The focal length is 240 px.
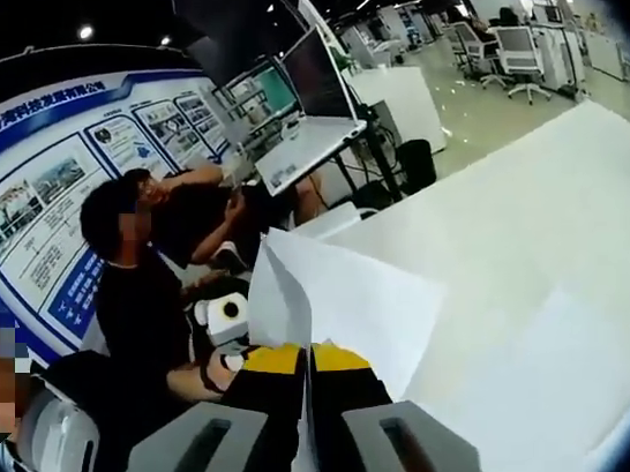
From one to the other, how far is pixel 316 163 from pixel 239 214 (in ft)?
2.34

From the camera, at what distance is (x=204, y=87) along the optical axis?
12.187 ft

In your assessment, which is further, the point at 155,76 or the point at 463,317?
the point at 155,76

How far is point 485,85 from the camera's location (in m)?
2.29

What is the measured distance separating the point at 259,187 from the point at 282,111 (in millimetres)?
472

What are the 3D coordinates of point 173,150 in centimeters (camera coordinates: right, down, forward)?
(-155.2, -94.9, 224.0)

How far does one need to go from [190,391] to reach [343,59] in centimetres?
320.8

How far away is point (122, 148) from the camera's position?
151.6 cm

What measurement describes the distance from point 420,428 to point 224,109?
5.21 meters

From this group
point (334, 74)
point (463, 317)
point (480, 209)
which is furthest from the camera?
point (334, 74)

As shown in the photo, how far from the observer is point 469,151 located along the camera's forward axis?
166.4 cm

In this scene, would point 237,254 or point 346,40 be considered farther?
point 346,40

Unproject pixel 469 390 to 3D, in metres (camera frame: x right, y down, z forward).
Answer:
(0.173, 0.171, 0.188)

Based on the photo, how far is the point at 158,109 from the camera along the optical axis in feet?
7.18

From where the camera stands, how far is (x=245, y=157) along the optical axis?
11.722 ft

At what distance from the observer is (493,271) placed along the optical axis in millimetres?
269

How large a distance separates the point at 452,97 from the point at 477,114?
808mm

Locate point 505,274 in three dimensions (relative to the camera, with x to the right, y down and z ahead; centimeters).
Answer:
(26.2, 5.2, 25.4)

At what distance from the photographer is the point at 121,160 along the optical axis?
1.47m

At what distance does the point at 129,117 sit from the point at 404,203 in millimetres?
2598

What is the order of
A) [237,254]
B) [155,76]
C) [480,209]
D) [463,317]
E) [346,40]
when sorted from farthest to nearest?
[346,40]
[155,76]
[237,254]
[480,209]
[463,317]

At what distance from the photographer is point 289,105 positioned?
1.22 metres

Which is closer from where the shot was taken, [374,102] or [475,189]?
[475,189]
